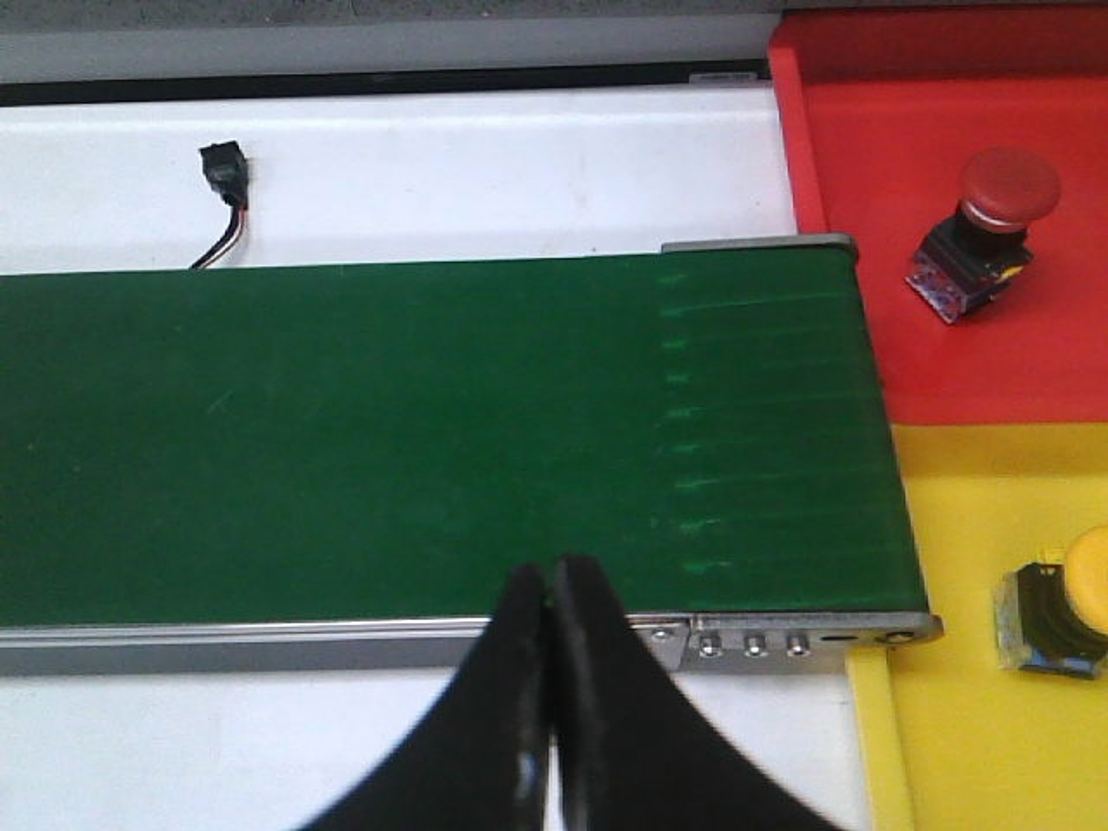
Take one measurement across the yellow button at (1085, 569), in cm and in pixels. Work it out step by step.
Physical size ~ 2.8 cm
Edges: (1085, 534), (1085, 622)
Size in pixels = 622 - 534 = 88 px
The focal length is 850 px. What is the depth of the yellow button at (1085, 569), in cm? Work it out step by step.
Distance from the camera = focal length * physical size / size in pixels = 850 * 2.8 / 88 = 27.0 cm
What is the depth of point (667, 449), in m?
0.31
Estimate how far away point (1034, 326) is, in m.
0.40
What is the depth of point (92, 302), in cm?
35.2
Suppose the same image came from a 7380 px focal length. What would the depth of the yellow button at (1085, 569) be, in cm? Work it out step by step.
Distance from the camera = focal length * physical size / size in pixels = 7380 * 2.8 / 88 = 234.8 cm
